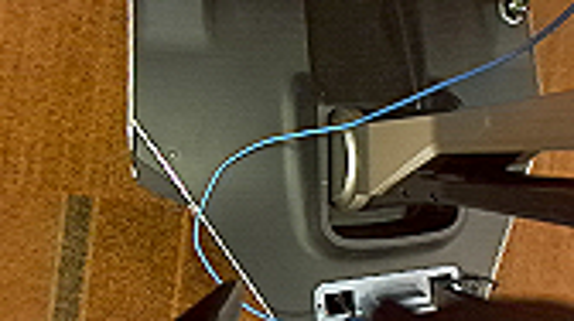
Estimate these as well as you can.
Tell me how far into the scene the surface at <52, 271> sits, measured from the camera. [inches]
24.2

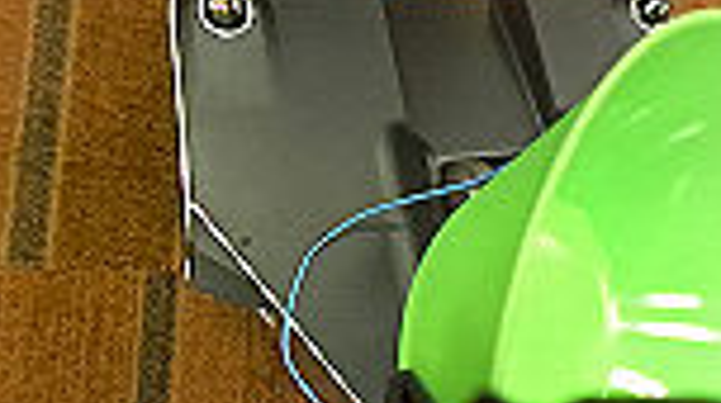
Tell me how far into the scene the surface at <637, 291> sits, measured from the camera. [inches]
7.1

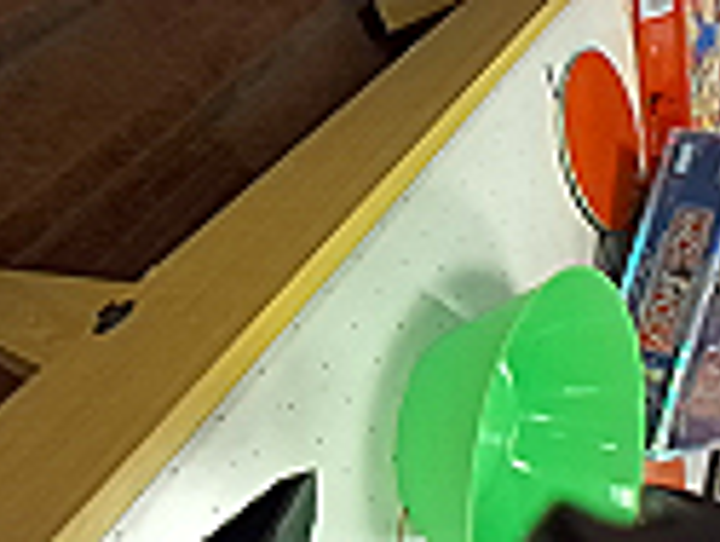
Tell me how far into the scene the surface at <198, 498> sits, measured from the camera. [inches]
8.3

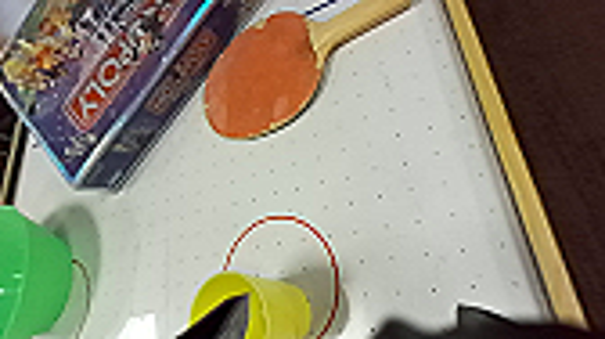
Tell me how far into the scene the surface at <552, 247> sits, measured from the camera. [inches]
7.8

